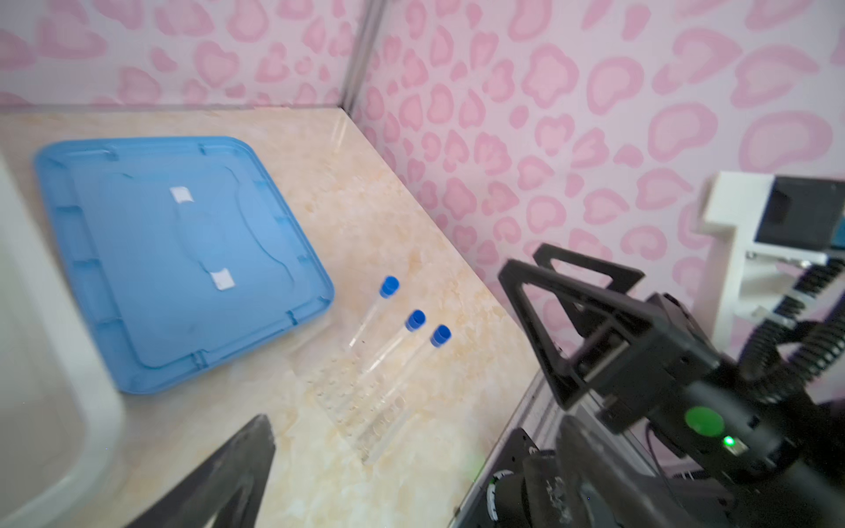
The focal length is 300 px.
Relative to my fingertips, how far to the side is the blue cap at (415, 321), in cm?
0.6 cm right

